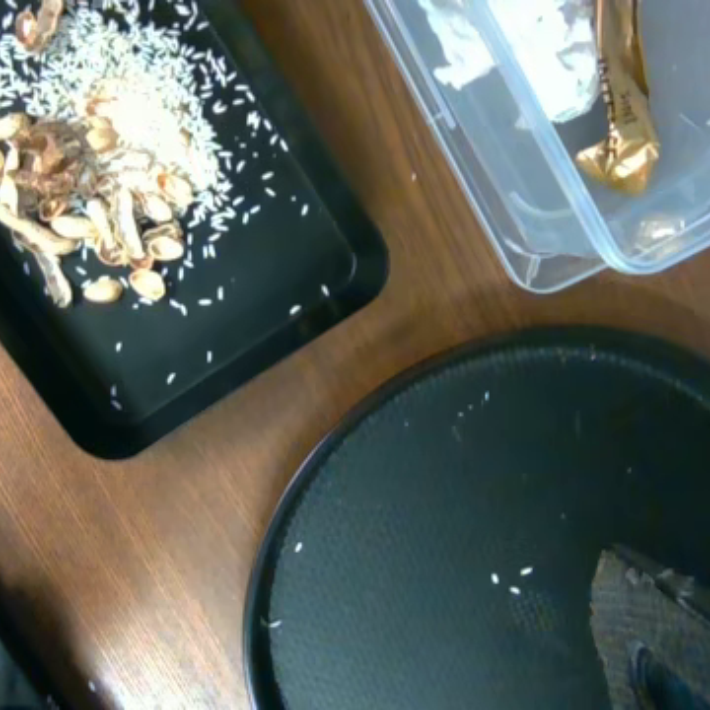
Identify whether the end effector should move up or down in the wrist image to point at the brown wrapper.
up
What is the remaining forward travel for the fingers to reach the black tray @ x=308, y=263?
27.3 centimetres
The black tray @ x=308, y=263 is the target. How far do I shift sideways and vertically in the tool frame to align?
right: 1.3 centimetres, down: 3.8 centimetres
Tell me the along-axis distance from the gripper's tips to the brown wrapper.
28.0 centimetres
